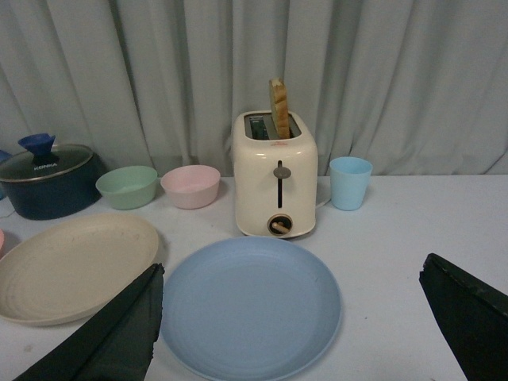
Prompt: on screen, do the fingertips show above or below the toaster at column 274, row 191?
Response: Below.

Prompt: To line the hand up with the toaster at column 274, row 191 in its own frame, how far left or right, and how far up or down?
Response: Right by 0.020 meters, down by 0.164 meters.

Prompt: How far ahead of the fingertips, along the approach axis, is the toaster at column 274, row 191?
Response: 0.335 meters.

